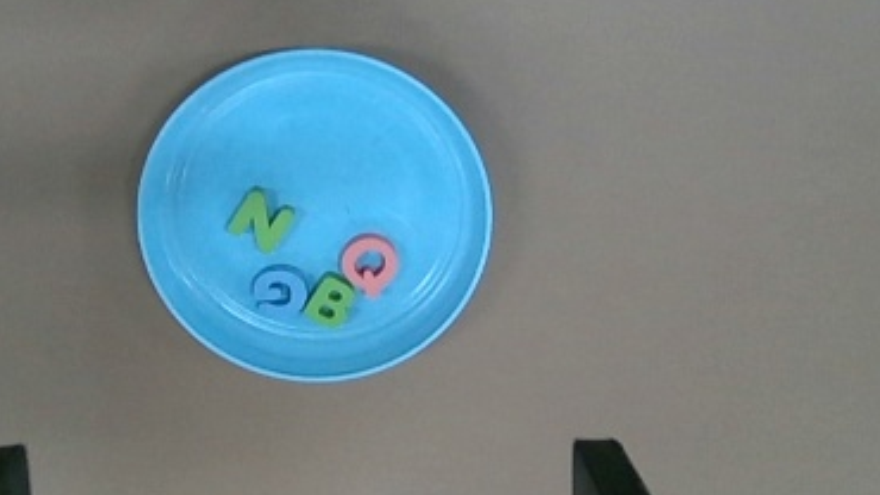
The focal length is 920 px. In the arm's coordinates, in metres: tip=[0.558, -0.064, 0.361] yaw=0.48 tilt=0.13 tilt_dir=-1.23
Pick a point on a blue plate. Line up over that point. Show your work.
Blue plate: pixel (317, 212)
Where the gripper would land: (346, 74)
Offset right in the image ≈ -0.018 m
Offset up in the image ≈ -0.083 m
Image right, in the arm's axes = (cos(yaw), sin(yaw)) = (cos(0.48), sin(0.48)) = (0.887, 0.462)
Image up, in the arm's axes = (-sin(yaw), cos(yaw)) = (-0.462, 0.887)
Move = offset right · image right + offset up · image up = -0.018 · (0.887, 0.462) + (-0.083) · (-0.462, 0.887) = (0.022, -0.082) m
Goal = tip + move = (0.558, -0.064) + (0.022, -0.082) = (0.580, -0.146) m
Distance to move = √(0.022² + (-0.082)²) = 0.085 m
Lined up before moving (within 0.02 m)? 0.085 ≥ 0.02, so no
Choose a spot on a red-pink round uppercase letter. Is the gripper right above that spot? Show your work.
Red-pink round uppercase letter: pixel (369, 279)
Where the gripper would land: (346, 74)
Offset right in the image ≈ 0.012 m
Offset up in the image ≈ -0.122 m
Image right, in the arm's axes = (cos(yaw), sin(yaw)) = (cos(0.48), sin(0.48)) = (0.887, 0.462)
Image up, in the arm's axes = (-sin(yaw), cos(yaw)) = (-0.462, 0.887)
Move = offset right · image right + offset up · image up = 0.012 · (0.887, 0.462) + (-0.122) · (-0.462, 0.887) = (0.067, -0.103) m
Goal = tip + move = (0.558, -0.064) + (0.067, -0.103) = (0.625, -0.167) m
Distance to move = √(0.067² + (-0.103)²) = 0.123 m
Lined up (within 0.02 m)? 0.123 ≥ 0.02, so no
